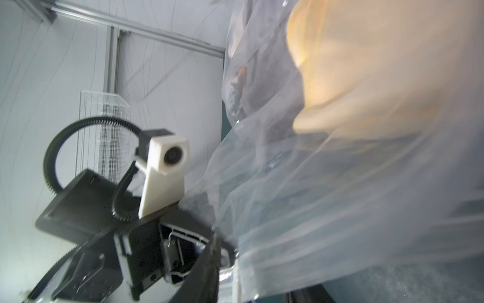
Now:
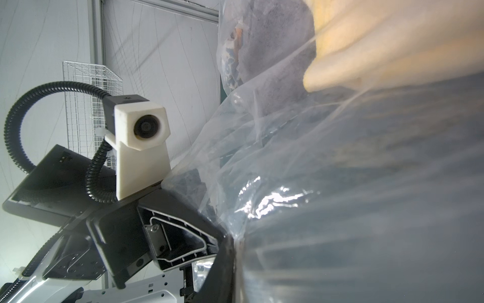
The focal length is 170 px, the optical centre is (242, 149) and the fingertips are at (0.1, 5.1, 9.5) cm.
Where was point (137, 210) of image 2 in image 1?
[157, 227]
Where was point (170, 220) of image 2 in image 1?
[187, 235]
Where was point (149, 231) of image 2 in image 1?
[166, 246]
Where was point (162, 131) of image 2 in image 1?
[184, 159]
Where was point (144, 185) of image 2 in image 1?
[163, 205]
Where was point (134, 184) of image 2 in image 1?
[155, 204]
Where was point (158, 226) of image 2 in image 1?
[174, 242]
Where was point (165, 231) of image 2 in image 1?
[180, 247]
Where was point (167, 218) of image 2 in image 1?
[185, 233]
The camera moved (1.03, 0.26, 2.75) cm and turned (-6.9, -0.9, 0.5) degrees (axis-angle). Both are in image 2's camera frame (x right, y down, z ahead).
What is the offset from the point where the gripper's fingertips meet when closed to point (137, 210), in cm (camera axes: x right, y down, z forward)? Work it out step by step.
Same point in image 1: (157, 227)
Lens distortion: small
Without the rotation = (157, 227) rotated by (6.9, 0.9, -0.5) degrees = (165, 204)
Parallax in x = 165 − 137 = 28 px
Pixels from centre = 165 − 242 = -77 px
Depth = (focal length × move right − pixels from centre × move ahead) ÷ parallax = (170 × 1.03 − (-77) × 2.75) ÷ 28 = (175.1 − (-211.75)) ÷ 28 = 386.85 ÷ 28 = 13.8 cm
Right of the camera ≈ -8.6 cm
Down from the camera ≈ 4.7 cm
From the fingertips = (right, down, depth) − fingertips = (-8.6, 4.7, 13.8) − (0.1, 5.1, 9.5) = (-8.7, -0.4, 4.3) cm
Between the fingers? no
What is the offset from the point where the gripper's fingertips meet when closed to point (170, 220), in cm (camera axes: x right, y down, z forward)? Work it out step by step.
Same point in image 1: (187, 235)
Lens distortion: small
Without the rotation = (187, 235) rotated by (6.9, 0.9, -0.5) degrees = (193, 211)
Parallax in x = 193 − 170 = 23 px
Pixels from centre = 193 − 242 = -49 px
Depth = (focal length × move right − pixels from centre × move ahead) ÷ parallax = (170 × 1.03 − (-49) × 2.75) ÷ 23 = (175.1 − (-134.75)) ÷ 23 = 309.85 ÷ 23 = 13.5 cm
Right of the camera ≈ -5.8 cm
Down from the camera ≈ 5.2 cm
From the fingertips = (right, down, depth) − fingertips = (-5.8, 5.2, 13.5) − (0.1, 5.1, 9.5) = (-5.9, 0.1, 4.0) cm
Between the fingers? no
